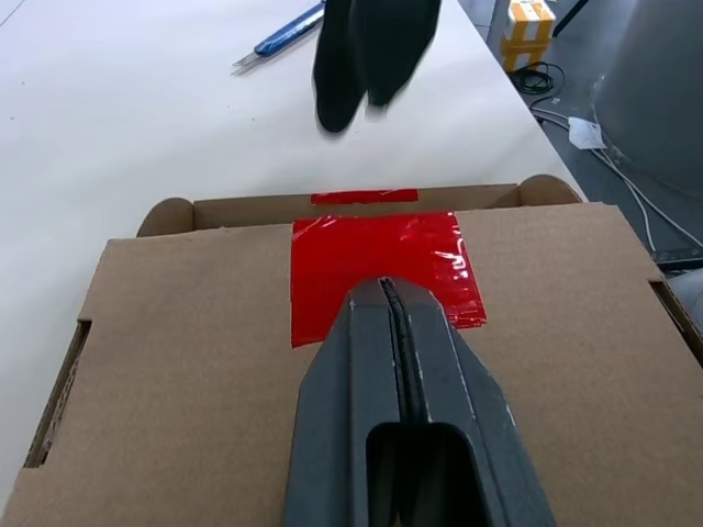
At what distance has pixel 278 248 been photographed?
0.389ft

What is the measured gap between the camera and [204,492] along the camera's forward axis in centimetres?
8.1

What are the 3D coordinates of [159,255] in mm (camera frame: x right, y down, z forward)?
(-53, -3, 120)

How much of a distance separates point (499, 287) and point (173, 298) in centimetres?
8.3

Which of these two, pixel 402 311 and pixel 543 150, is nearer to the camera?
pixel 402 311

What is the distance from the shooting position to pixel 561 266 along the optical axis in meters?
0.114

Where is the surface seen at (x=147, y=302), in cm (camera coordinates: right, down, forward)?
(-5.2, 1.0, 11.0)

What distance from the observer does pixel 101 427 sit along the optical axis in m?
0.090

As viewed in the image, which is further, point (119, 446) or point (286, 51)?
point (286, 51)

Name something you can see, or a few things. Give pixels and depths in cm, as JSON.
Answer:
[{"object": "red tape", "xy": [379, 269], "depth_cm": 11.6}, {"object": "blue cutter", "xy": [288, 31], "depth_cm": 33.8}]

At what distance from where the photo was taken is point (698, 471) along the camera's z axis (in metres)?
0.082

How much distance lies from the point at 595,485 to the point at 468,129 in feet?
0.718

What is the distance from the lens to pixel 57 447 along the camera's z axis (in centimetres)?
8.8

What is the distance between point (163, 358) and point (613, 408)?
9.9 centimetres

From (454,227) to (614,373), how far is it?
0.178 ft

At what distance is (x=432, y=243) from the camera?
122 millimetres

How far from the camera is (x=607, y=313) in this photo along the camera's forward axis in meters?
0.103

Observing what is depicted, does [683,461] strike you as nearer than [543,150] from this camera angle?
Yes
